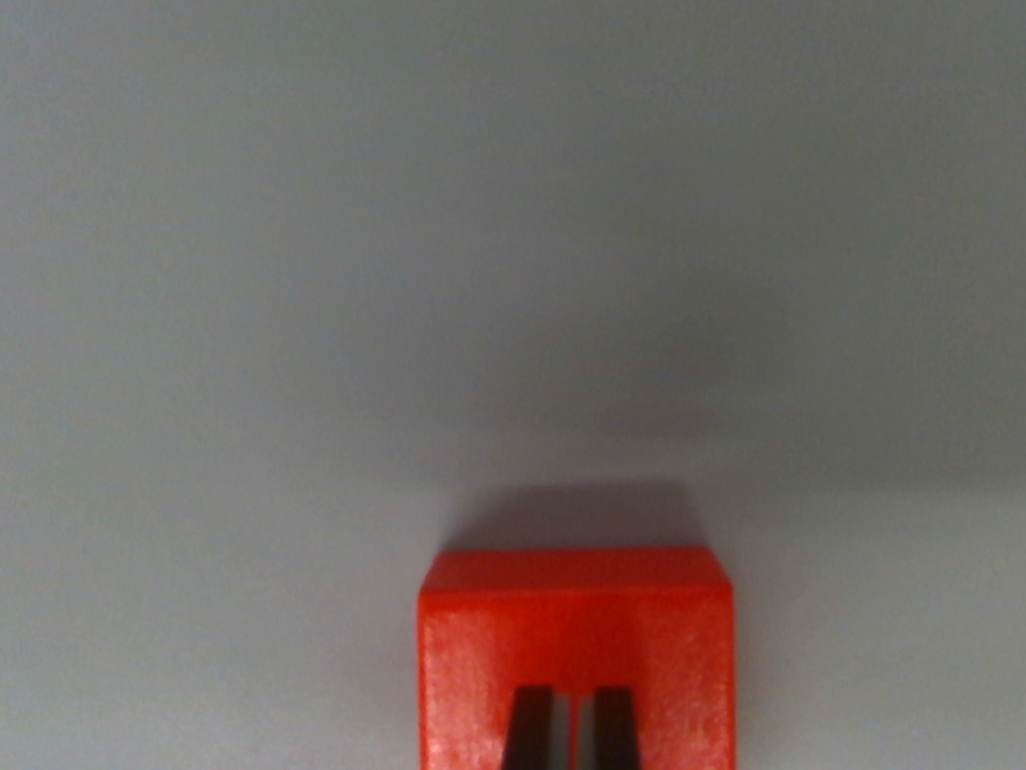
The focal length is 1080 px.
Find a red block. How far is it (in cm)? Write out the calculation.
Pixel: (579, 622)
Opposite edges: (419, 658), (732, 658)
Apparent size = 732 - 419 = 313 px
Real size ~ 4.4 cm
Depth = focal length * real size / apparent size = 1080 * 4.4 / 313 = 15.2 cm
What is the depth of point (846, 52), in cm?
16.5
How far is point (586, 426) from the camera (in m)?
0.170
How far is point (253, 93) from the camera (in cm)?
16.4
